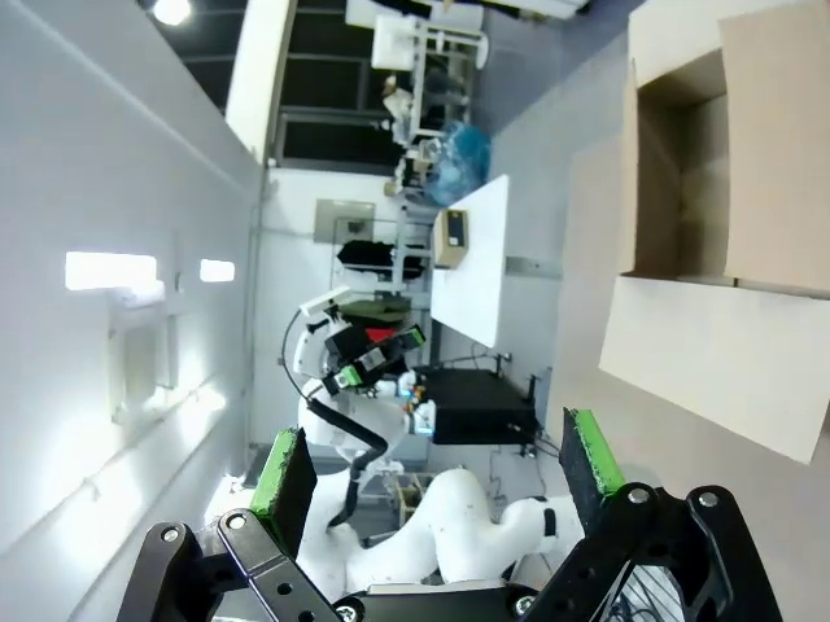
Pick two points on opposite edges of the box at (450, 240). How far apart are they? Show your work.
Physical span ≈ 23.4 cm
Edges: (450, 210), (450, 267)
Span in pixels = 267 − 210 = 57 px
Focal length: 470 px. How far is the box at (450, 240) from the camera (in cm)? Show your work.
Depth = focal length × physical span / span in pixels = 470 × 23.4 / 57 = 192.9 cm
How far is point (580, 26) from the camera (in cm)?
228.8
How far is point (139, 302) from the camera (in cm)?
223.7
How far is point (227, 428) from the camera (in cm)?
375.3
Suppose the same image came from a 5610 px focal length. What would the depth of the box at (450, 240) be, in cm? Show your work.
Depth = focal length × physical span / span in pixels = 5610 × 23.4 / 57 = 2303.1 cm
